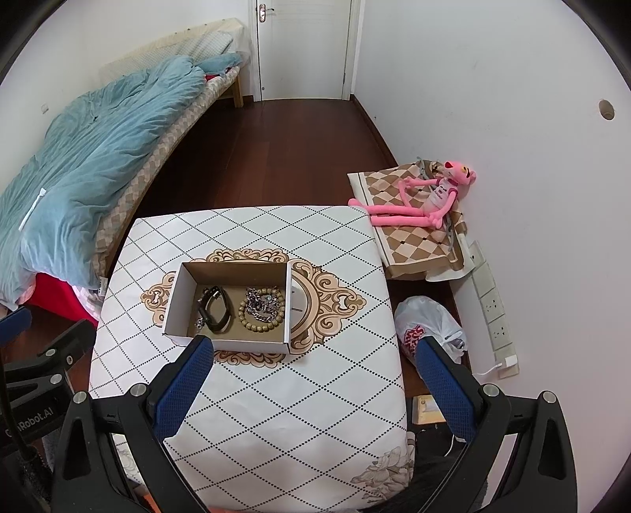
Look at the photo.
Depth check: which is nearer the camera, point (323,117) or point (520,274)? Answer in a sentence.
Point (520,274) is closer to the camera.
Is point (255,400) or point (276,204) the nearer one? Tell me briefly.
Should be point (255,400).
How far is it from point (323,117) over to point (446,126)? Roughly is fine. Answer in a sentence.
It's about 130 centimetres.
Compute the norm of the vector from point (255,400) to point (189,436). Roughly is fine. Answer in a sentence.
I get 13 centimetres.
How far is point (469,284) from me, looking through this camera? Roughly is fine. Tell me briefly.
Close to 71 centimetres.
Please identify which of point (446,126) and point (189,436) is nearest the camera. Answer in a sentence.
Point (189,436) is closer.
